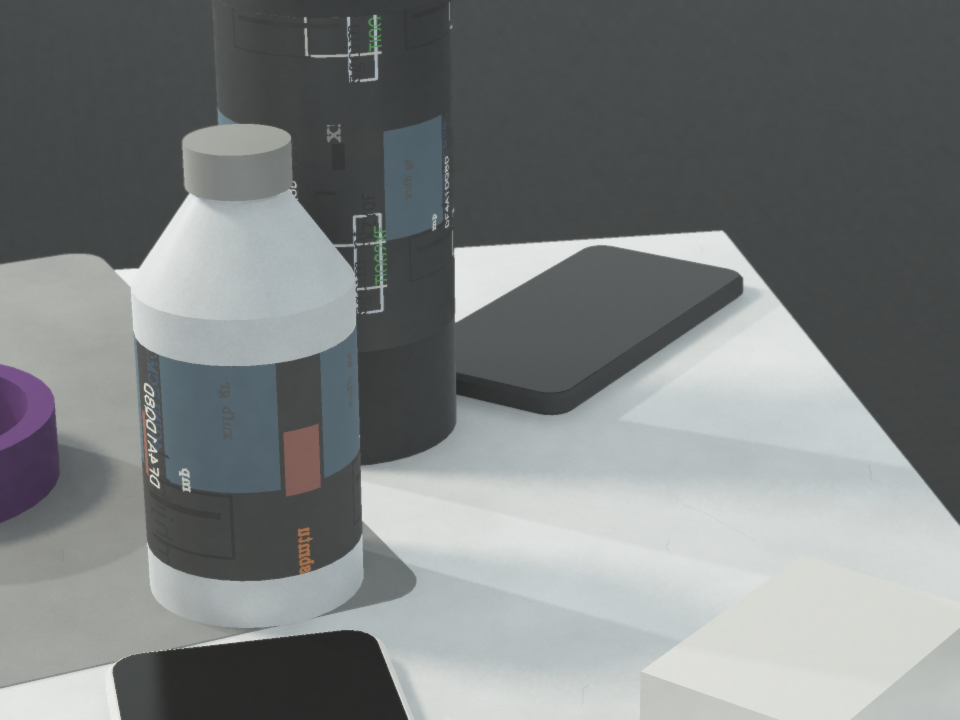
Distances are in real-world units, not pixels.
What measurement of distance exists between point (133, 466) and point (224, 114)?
0.120m

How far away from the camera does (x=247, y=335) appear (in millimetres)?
672

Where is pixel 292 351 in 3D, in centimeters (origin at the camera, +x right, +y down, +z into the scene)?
(-5.1, -0.2, 67.8)

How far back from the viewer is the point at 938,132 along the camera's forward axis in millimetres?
3405

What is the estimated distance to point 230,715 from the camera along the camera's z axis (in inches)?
25.42

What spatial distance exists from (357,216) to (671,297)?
19.0cm

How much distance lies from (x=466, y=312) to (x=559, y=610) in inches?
9.55

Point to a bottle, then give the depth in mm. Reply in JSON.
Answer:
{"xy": [248, 394], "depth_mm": 679}

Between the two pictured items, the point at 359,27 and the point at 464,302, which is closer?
the point at 359,27

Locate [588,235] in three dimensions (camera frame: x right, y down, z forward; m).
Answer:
(0.133, -0.152, 3.019)

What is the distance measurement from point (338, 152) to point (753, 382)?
0.623ft

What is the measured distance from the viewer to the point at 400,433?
2.657ft

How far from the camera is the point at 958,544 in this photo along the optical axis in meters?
0.753

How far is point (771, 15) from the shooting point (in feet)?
13.168

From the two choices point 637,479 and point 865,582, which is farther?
point 637,479

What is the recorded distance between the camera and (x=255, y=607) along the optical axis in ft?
2.309

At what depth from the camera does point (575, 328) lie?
90.0 centimetres
